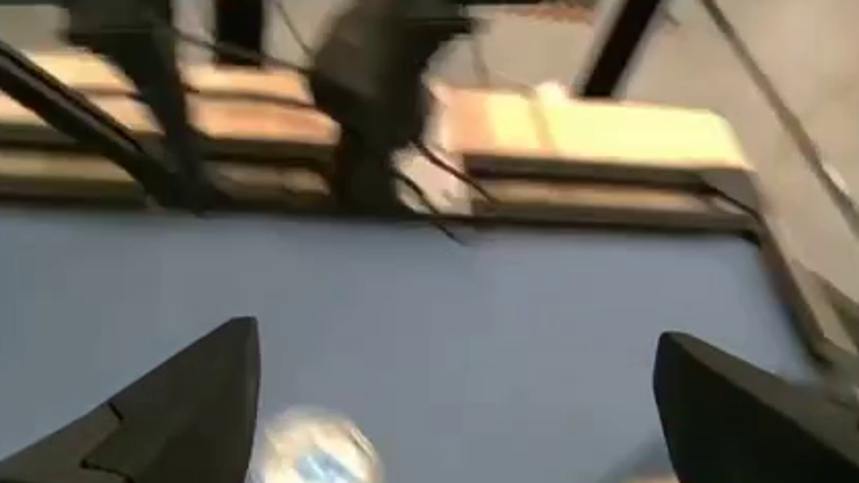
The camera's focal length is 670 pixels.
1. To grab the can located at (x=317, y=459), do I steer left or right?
left
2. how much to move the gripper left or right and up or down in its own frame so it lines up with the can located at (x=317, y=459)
left: 48 millimetres, down: 139 millimetres
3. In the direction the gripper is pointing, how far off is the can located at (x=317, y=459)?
roughly 154 millimetres
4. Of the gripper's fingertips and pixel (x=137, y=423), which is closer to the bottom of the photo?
pixel (x=137, y=423)
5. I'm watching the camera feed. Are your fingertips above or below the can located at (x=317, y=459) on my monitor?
above
